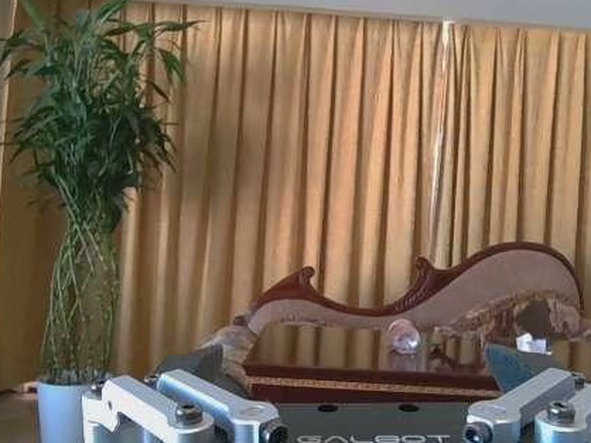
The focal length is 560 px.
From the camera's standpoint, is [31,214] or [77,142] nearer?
[77,142]

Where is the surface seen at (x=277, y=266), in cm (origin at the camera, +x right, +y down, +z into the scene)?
(-10.1, 26.6, 329.1)

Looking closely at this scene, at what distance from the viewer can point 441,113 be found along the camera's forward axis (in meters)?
3.260

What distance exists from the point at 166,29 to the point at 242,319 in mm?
1444

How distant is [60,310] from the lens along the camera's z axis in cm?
252.9

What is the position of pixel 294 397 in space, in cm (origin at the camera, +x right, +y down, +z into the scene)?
(-0.1, 35.0, 110.9)

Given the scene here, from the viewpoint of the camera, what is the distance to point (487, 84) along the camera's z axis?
3.304 m

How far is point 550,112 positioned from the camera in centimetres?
328.9

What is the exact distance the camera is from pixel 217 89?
3.312 m

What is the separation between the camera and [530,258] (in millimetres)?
2684

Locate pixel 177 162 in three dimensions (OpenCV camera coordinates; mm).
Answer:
(-687, -347, 3309)

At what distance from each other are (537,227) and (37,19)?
2886 millimetres

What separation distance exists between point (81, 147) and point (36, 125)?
21.3cm

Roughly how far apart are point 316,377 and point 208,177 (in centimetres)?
232.8

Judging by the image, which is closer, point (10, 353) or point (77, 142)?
point (77, 142)

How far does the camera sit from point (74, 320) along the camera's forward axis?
8.441ft

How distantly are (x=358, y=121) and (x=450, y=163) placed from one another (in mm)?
599

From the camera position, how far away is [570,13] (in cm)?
281.8

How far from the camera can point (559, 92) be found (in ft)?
10.861

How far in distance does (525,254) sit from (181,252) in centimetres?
190.2
